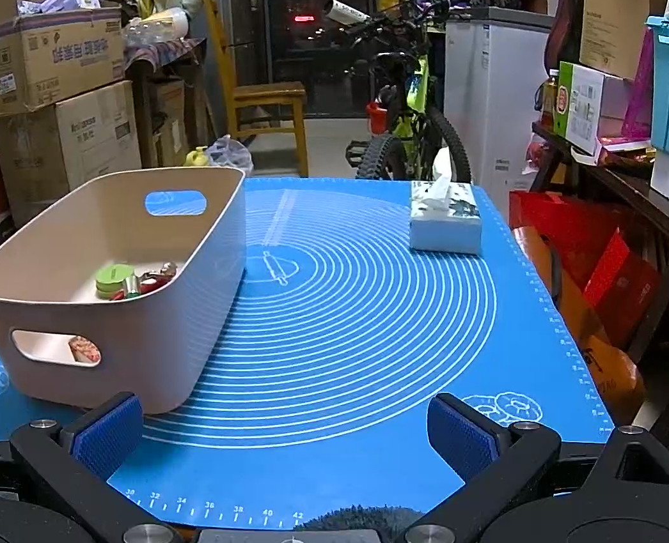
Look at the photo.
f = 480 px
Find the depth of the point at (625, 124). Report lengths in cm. 92.6 cm or so.
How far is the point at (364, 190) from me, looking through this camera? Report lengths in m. About 0.809 m.
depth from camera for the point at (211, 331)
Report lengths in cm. About 39.9 cm from the camera.
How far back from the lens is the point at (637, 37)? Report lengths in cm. Around 85.5 cm.
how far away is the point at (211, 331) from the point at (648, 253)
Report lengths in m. Around 1.001 m.
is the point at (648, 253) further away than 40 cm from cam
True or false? True.
